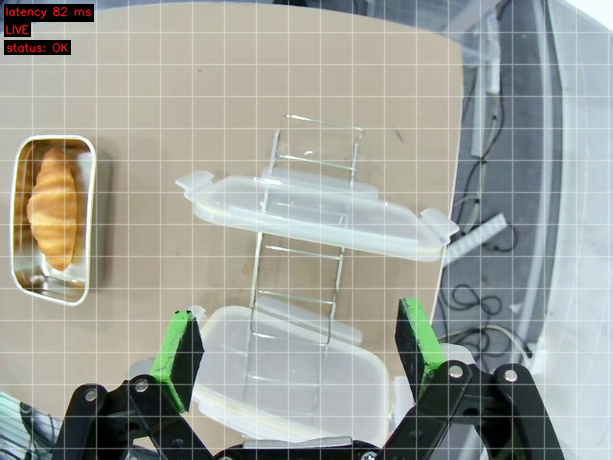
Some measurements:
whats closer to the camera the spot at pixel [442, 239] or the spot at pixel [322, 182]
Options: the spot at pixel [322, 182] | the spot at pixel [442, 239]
the spot at pixel [442, 239]
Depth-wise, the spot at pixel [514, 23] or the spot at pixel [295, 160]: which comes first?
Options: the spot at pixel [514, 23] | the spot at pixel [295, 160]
the spot at pixel [295, 160]
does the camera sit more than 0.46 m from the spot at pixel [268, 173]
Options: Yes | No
No
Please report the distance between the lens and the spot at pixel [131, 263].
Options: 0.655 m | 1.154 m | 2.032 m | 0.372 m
0.372 m
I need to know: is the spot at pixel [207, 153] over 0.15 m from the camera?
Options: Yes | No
Yes
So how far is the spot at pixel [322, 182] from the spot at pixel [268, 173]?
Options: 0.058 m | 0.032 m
0.058 m
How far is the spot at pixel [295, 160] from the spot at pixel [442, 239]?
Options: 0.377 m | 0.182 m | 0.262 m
0.182 m
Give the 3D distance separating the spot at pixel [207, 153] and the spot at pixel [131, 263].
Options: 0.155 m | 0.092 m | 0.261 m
0.155 m
